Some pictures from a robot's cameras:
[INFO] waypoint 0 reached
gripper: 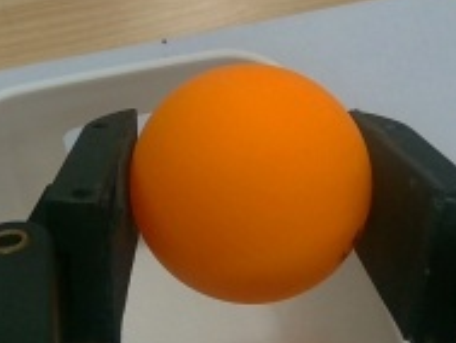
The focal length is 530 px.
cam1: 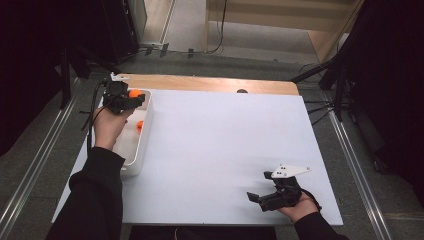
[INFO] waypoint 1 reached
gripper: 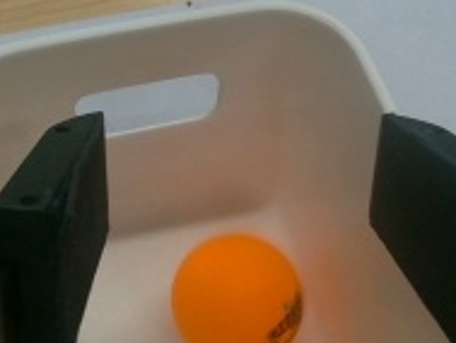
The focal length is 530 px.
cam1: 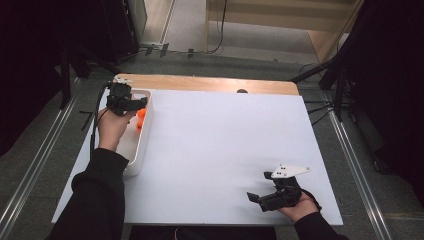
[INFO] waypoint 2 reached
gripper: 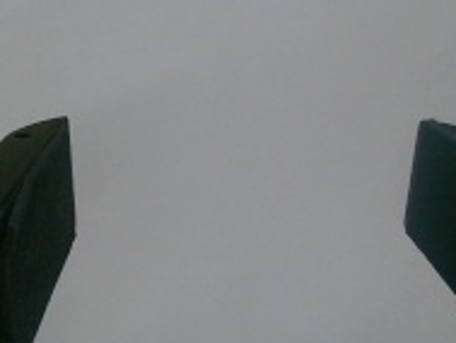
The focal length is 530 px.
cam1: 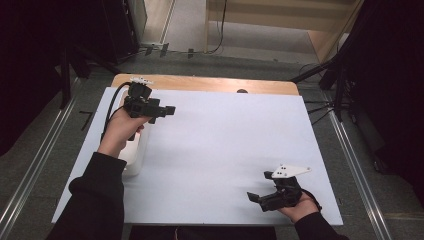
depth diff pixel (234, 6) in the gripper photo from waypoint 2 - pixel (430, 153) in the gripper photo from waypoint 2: 8.6 in
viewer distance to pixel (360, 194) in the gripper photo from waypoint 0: 3.6 in
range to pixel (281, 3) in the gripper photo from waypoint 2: 13.0 in
